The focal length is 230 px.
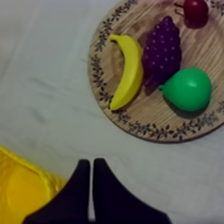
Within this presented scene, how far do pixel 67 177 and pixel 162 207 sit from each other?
0.663 feet

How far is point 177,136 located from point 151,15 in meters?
0.251

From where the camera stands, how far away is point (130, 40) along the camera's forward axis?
41.6 centimetres

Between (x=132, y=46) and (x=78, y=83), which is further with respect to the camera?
(x=78, y=83)

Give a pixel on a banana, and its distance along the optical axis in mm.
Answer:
(129,71), 398 mm

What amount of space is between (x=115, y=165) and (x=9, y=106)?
33.3 cm

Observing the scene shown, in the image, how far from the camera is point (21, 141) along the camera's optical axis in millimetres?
523

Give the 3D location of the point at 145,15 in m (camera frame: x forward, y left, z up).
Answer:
(0.449, -0.074, 0.200)

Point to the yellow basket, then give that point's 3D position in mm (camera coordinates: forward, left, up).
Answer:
[1, 190], at (488, 261, -191)

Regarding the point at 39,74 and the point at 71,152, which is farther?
the point at 39,74

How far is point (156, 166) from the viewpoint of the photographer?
384 mm

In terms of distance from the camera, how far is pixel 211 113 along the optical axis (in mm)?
354

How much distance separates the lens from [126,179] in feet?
1.319

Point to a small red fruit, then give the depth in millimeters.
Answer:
(195, 11), 366 millimeters

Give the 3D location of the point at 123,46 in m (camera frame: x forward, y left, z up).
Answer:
(0.418, -0.023, 0.121)

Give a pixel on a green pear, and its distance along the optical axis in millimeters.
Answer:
[188,89], 330 millimeters

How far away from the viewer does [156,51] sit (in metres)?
0.368

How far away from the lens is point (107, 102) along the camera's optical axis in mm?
438

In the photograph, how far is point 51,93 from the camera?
513 mm

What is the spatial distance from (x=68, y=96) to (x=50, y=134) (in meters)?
0.091
